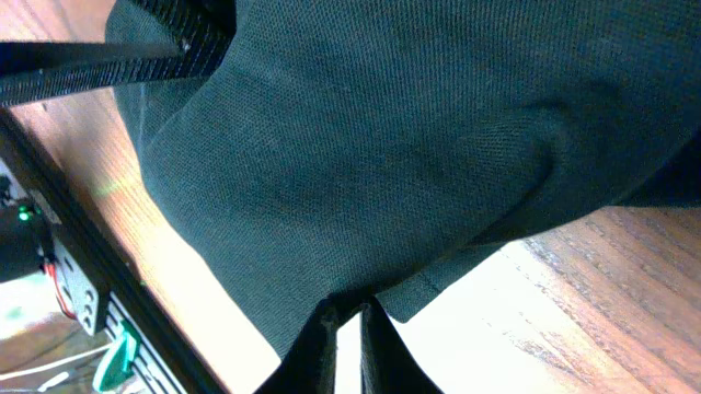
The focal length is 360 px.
Q: What do the fingertips have to move, sideways, up/down and forward/back, to reach the garment located at (405,130) (metres)? Roughly is fine.
A: right 0.02, up 0.05, forward 0.03
